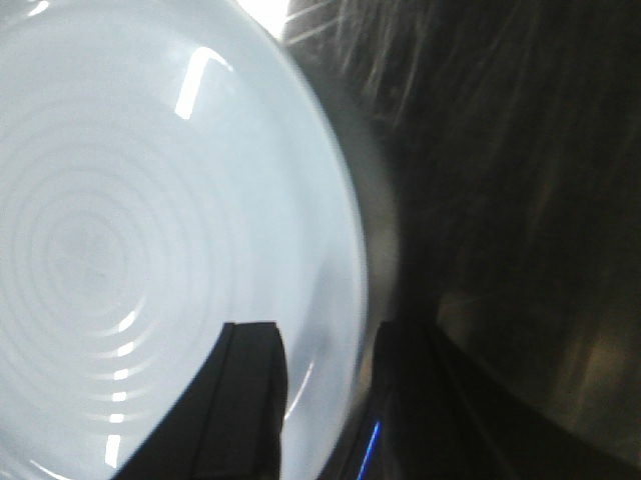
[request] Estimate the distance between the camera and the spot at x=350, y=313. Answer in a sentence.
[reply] In camera coordinates, the spot at x=350, y=313 has a depth of 0.138 metres.
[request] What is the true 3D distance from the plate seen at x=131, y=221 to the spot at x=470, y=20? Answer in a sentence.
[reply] The spot at x=470, y=20 lies at a distance from the plate seen at x=131, y=221 of about 0.115 metres.
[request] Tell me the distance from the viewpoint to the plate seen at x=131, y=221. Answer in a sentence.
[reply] Relative to the camera, the plate seen at x=131, y=221 sits at a depth of 0.159 metres.
